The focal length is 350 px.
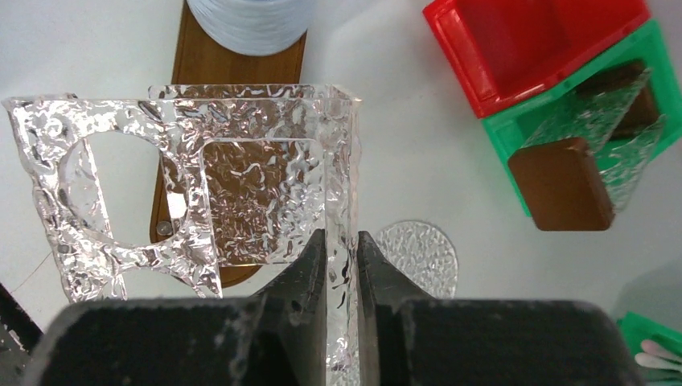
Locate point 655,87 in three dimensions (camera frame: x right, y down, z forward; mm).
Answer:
(314, -109, 347)

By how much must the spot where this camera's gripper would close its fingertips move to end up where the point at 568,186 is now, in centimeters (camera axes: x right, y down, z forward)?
(17.8, -2.4, 12.3)

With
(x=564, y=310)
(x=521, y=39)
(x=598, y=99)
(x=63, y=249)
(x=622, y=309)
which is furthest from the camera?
(x=622, y=309)

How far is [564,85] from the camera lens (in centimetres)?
30.2

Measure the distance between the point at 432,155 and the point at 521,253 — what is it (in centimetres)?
16.2

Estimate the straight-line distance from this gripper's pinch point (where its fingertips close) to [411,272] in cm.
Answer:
23.7

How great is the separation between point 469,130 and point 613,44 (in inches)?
5.71

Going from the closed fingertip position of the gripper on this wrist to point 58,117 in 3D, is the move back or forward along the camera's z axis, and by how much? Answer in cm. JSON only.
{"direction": "back", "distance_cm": 4.5}

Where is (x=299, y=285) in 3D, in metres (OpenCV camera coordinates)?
(-0.011, 0.022, 0.085)

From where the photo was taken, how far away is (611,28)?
0.329 m

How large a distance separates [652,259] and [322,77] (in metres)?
0.489

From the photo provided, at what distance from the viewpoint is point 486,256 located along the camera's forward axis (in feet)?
1.274

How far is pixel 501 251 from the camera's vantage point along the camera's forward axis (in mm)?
393

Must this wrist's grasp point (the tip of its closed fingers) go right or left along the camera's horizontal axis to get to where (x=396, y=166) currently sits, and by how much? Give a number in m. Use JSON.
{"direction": "right", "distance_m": 0.053}

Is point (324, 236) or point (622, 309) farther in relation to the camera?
point (622, 309)

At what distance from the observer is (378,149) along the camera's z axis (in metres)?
0.348

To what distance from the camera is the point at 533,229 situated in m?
0.402

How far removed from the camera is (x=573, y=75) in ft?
0.999

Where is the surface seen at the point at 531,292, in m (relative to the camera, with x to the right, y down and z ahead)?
(0.222, 0.116, 0.408)

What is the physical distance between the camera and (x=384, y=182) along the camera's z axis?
1.155ft

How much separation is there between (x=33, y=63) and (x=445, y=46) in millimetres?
349

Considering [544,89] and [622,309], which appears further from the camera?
[622,309]

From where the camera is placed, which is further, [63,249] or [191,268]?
[191,268]

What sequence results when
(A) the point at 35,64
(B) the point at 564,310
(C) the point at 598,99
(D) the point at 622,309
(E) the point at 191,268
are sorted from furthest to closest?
(D) the point at 622,309 → (C) the point at 598,99 → (A) the point at 35,64 → (E) the point at 191,268 → (B) the point at 564,310

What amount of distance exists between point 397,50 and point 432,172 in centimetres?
12.9

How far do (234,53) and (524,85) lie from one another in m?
0.264

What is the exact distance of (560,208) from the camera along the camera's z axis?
0.289 meters
